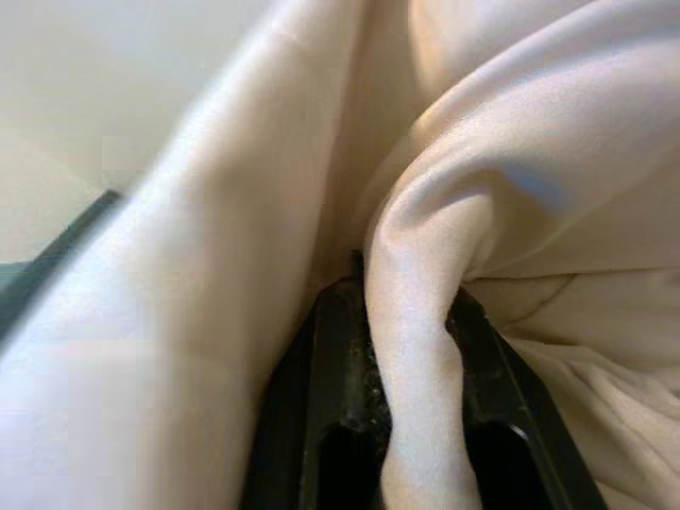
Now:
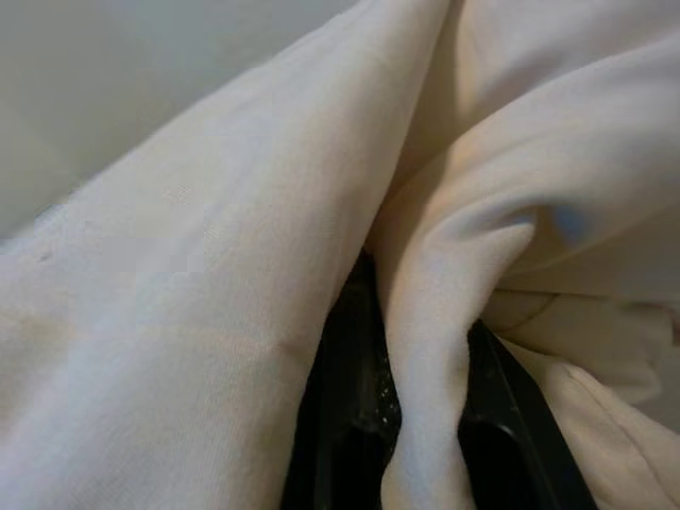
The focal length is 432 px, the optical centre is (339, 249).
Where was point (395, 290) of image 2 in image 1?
moved
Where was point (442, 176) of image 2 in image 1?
moved
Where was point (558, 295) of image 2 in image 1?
moved
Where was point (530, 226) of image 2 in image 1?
moved
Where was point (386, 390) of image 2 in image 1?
on the gripper
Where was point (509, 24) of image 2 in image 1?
out of view
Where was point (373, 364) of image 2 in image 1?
on the gripper
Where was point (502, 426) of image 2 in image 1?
on the gripper
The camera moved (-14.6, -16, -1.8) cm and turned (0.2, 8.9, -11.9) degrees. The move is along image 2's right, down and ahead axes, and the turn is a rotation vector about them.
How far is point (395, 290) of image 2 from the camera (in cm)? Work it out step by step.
In image 1: it moved, so can't triangulate
Estimated depth ≈ 6.7 cm
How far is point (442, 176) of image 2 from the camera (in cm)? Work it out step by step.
In image 1: it moved, so can't triangulate
Estimated depth ≈ 7.7 cm
